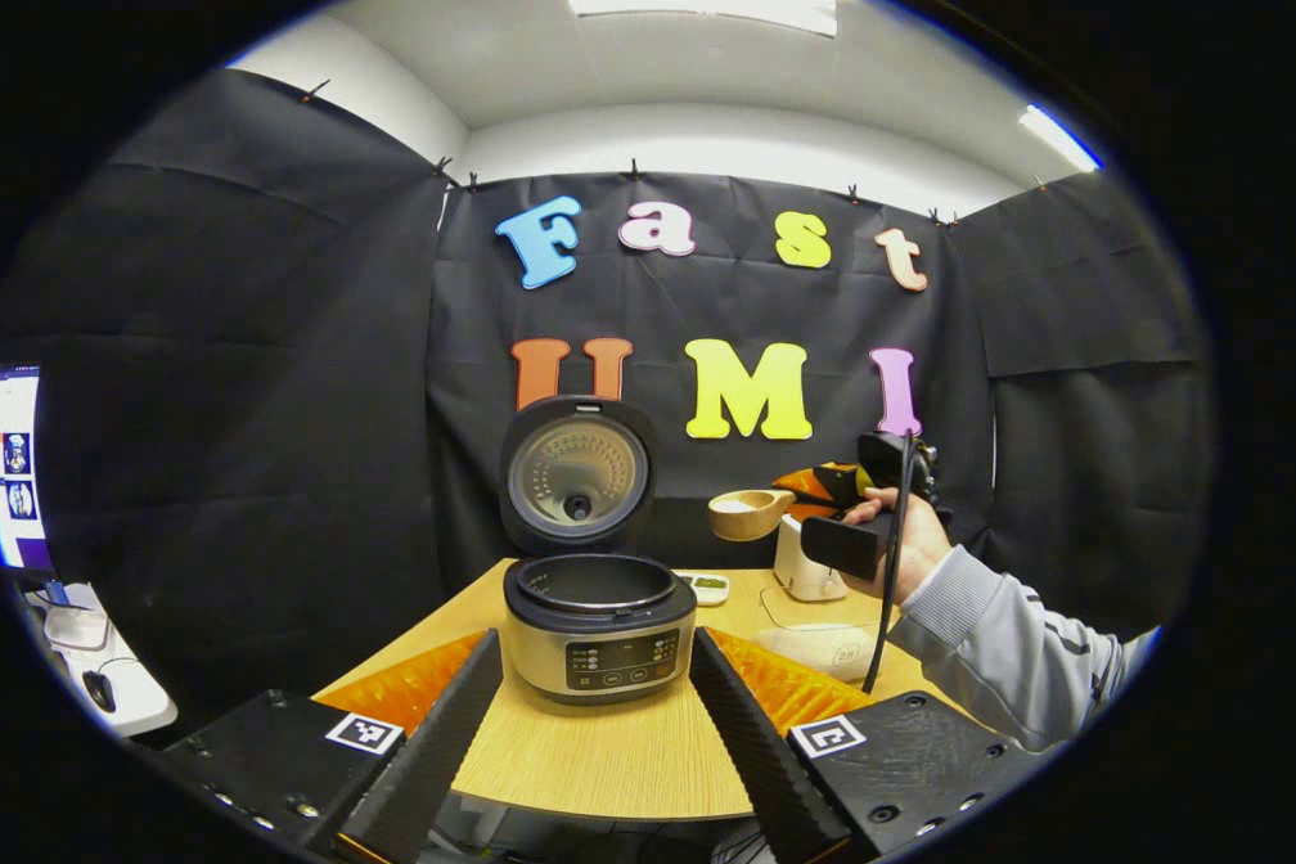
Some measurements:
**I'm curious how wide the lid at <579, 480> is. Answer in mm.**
210 millimetres.

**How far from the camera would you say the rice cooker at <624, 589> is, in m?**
0.539 metres.

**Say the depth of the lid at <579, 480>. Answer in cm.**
58.3 centimetres.

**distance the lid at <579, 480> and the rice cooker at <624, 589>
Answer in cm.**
18.6 centimetres.

